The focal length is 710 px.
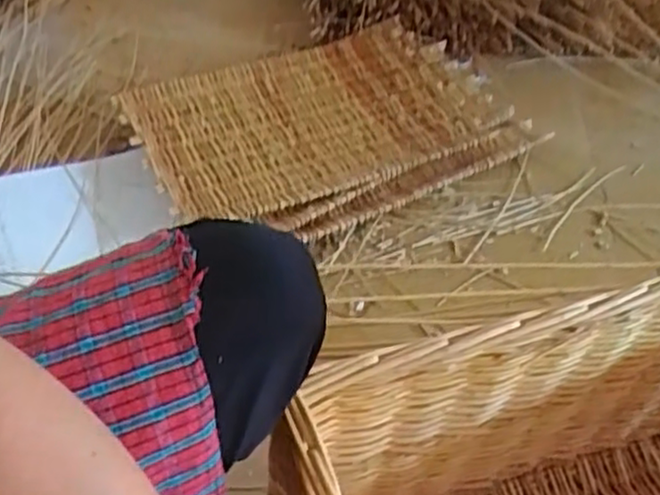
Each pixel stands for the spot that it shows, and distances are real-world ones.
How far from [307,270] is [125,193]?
689 millimetres

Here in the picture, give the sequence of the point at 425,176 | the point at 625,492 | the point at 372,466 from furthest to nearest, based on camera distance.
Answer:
the point at 425,176 > the point at 625,492 > the point at 372,466

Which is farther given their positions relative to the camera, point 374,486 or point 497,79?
point 497,79

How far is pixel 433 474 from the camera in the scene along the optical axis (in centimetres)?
73.1

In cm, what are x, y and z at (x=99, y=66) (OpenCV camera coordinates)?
(-43.6, -34.2, 132.7)

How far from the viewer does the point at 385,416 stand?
23.45 inches

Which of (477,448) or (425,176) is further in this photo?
(425,176)

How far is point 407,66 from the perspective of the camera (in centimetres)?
122.5

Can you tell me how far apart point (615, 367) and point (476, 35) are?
84.1cm

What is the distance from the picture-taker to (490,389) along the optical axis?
0.617m

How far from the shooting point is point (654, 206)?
1.136 meters

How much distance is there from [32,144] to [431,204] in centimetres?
65.5

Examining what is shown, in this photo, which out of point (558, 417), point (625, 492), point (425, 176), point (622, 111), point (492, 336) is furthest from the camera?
point (622, 111)

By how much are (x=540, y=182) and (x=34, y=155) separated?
82.5cm

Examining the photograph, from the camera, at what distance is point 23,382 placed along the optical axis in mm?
311

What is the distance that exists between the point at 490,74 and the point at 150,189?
685mm

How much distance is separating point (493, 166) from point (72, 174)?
0.674m

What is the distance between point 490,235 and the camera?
3.564ft

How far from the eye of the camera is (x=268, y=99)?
1.202m

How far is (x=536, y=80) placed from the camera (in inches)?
53.58

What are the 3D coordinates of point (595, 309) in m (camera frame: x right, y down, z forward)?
(0.206, 0.048, 0.561)

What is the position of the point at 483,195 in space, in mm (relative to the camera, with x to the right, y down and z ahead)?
(244, -82, 1136)

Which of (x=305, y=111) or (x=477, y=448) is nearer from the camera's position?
(x=477, y=448)
